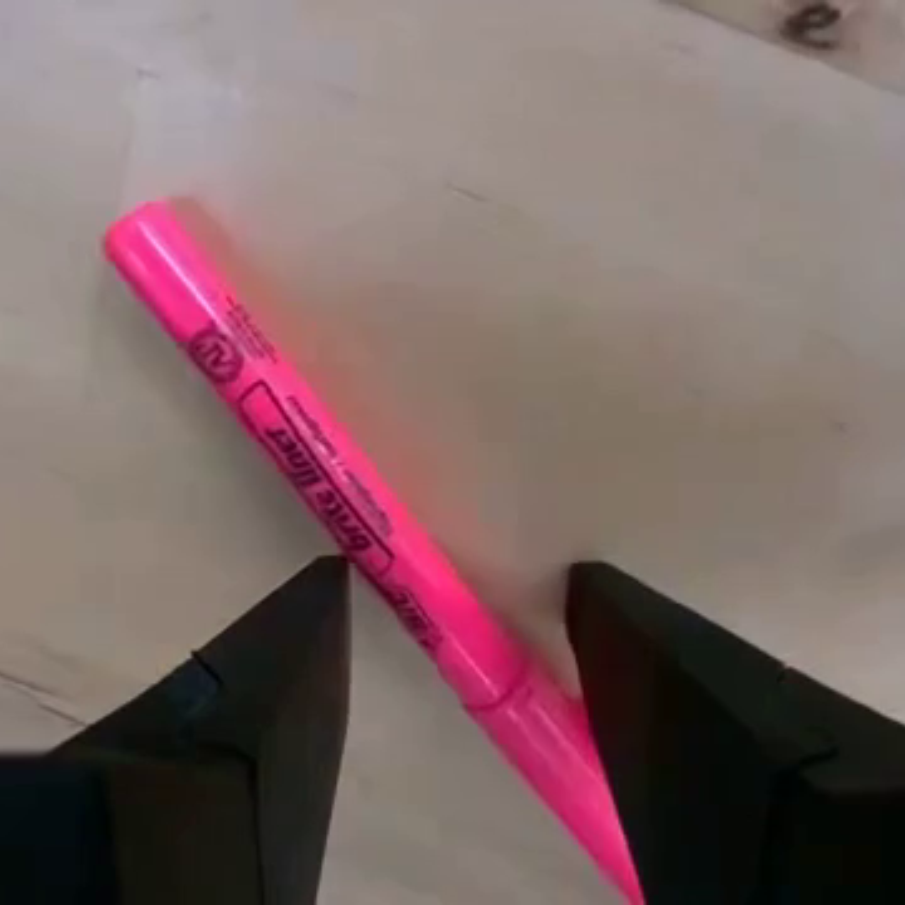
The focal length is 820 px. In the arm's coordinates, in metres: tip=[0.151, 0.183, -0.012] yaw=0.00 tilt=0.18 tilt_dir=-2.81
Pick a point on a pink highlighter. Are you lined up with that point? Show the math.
Pink highlighter: at (524, 707)
Where the gripper would land: (478, 601)
Error right in the image: about 0.007 m
Error up in the image: about -0.008 m
Image right, in the arm's axes = (cos(yaw), sin(yaw)) = (cos(0.00), sin(0.00)) = (1.000, 0.000)
Image up, in the arm's axes = (-sin(yaw), cos(yaw)) = (0.000, 1.000)
Move = error right * image right + error up * image up = 0.007 * (1.000, 0.000) + (-0.008) * (0.000, 1.000) = (0.007, -0.008) m
Target = tip + move = (0.151, 0.183) + (0.007, -0.008) = (0.158, 0.175) m
Length of the move = sqrt(0.007^2 + (-0.008)^2) = 0.011 m
Lined up (within 0.02 m)? 0.011 < 0.02, so yes
